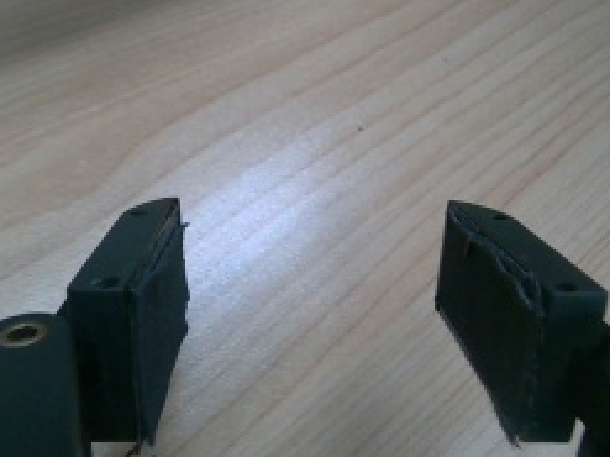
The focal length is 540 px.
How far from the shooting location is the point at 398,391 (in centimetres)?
12.7

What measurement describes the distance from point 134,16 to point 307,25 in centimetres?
5.3

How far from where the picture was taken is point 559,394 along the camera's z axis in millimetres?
78

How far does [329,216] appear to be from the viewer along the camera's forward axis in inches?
5.63

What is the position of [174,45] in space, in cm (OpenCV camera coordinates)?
(-3.8, -5.2, 15.4)

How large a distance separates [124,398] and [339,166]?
0.09 meters

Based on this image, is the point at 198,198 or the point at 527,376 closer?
the point at 527,376

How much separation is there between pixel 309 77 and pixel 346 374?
88mm

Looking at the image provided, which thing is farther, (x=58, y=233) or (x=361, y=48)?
(x=361, y=48)

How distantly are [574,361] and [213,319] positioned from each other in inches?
2.93

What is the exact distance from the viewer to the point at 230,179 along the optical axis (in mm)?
140

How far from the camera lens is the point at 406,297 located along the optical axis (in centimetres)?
13.9

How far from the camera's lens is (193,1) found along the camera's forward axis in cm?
16.4

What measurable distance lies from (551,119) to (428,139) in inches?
1.98

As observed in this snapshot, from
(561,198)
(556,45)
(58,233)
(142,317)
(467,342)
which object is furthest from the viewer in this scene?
(556,45)

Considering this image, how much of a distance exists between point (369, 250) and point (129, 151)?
0.219 feet

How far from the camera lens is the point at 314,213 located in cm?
14.2

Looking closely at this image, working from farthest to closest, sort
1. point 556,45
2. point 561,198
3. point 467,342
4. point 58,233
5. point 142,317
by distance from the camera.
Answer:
point 556,45 > point 561,198 > point 58,233 > point 467,342 > point 142,317

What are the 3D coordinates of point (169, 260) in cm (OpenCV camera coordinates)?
(-2.3, 0.5, 8.9)

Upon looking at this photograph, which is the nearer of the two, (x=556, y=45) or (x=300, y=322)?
(x=300, y=322)

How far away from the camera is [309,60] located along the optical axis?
166mm

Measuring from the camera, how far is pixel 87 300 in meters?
0.07

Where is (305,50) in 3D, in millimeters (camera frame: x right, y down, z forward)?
(0, -55, 168)
